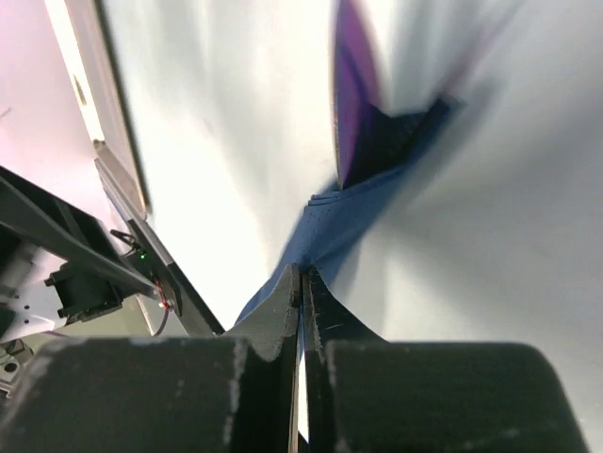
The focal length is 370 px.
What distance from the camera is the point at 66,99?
2.191 feet

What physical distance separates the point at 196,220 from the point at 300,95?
0.745 feet

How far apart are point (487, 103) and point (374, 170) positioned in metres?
0.046

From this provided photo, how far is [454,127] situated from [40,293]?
58.4cm

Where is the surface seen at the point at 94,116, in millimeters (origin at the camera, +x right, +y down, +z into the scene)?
(-331, -176, 571)

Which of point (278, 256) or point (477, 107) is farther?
point (278, 256)

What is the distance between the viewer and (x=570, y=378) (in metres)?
0.114

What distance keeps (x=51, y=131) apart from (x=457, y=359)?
0.838m

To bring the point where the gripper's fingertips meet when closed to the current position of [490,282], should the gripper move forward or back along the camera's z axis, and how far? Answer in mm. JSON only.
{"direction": "back", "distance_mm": 26}

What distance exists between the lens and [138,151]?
1.429ft

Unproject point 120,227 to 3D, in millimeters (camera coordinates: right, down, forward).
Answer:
(-412, -2, 812)

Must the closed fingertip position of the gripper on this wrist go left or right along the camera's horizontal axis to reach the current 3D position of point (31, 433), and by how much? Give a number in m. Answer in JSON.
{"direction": "left", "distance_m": 0.021}

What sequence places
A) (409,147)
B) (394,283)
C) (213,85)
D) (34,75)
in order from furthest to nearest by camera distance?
(34,75)
(213,85)
(394,283)
(409,147)

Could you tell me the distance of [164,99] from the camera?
0.308 meters

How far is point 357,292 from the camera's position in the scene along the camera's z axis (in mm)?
189

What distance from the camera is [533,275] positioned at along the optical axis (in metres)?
0.111

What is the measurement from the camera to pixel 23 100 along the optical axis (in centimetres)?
62.9

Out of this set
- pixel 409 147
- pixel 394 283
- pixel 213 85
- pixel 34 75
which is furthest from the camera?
pixel 34 75

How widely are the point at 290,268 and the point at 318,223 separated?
0.022m

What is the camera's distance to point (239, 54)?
0.194 m

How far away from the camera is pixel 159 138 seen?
13.99 inches

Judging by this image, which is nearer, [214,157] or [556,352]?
[556,352]

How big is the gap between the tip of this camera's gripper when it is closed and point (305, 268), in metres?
0.012

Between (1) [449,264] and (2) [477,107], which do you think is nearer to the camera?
(2) [477,107]

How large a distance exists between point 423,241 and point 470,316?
1.28 inches

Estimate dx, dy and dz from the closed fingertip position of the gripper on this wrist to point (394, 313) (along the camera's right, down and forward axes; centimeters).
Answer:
(4.2, 2.3, 2.1)

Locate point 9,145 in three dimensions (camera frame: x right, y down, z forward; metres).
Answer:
(-0.533, -0.149, 0.656)
